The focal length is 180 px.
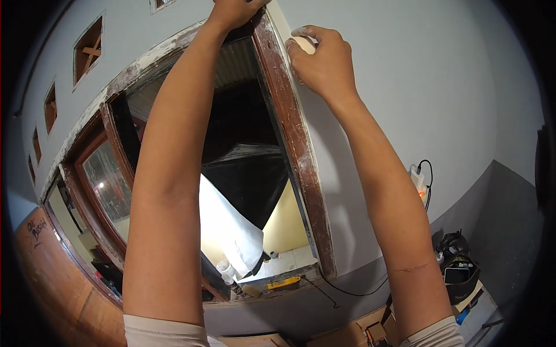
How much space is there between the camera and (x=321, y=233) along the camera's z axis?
1.477ft

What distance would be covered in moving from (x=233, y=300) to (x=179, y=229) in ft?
2.033

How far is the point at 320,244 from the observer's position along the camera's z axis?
0.468 meters

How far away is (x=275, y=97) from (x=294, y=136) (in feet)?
0.283

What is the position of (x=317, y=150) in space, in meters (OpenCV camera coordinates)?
(0.084, -0.042, 0.366)

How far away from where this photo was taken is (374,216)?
0.208 meters

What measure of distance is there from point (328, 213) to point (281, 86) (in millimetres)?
316

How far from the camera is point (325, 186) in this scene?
39.7 cm

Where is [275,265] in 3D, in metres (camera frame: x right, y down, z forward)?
(-0.027, 1.143, 1.933)

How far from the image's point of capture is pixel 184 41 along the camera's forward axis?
0.250 meters

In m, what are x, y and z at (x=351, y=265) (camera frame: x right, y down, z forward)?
(0.265, 0.341, 0.532)

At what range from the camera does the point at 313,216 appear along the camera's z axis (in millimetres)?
427

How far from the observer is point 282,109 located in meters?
0.328

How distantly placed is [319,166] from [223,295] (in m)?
0.584

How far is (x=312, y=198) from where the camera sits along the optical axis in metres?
0.407

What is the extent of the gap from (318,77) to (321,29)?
0.080m

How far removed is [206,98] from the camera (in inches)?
7.54

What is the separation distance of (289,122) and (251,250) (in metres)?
0.608
